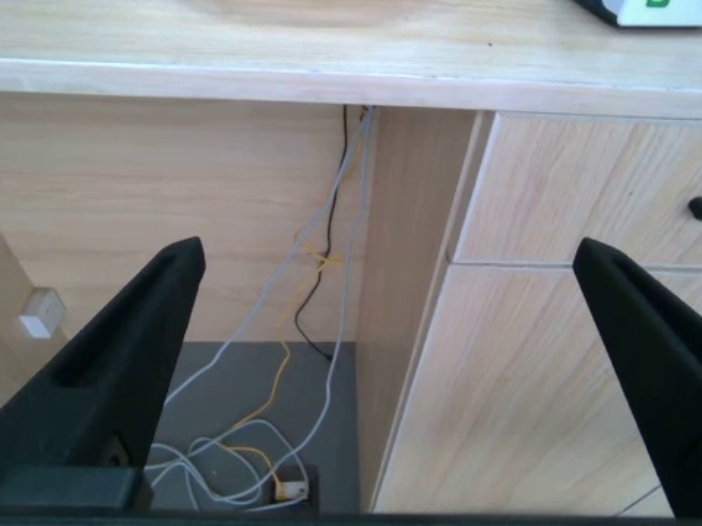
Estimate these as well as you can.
Operator: is point (34, 149) more distant from the lens than the floor at (256, 453)
A: Yes B: No
Robot: B
Operator: Please give distance of the floor at (256, 453) from point (680, 275).
A: 101 centimeters B: 48 centimeters
Robot: A
Operator: How much more remote from the camera is point (190, 444) than point (359, 50)?
A: 166 centimeters B: 87 centimeters
Robot: B
Operator: Roughly how far is point (353, 67) from point (486, 25) in the actual scene?
A: 18 centimeters B: 8 centimeters C: 12 centimeters D: 27 centimeters
Robot: C
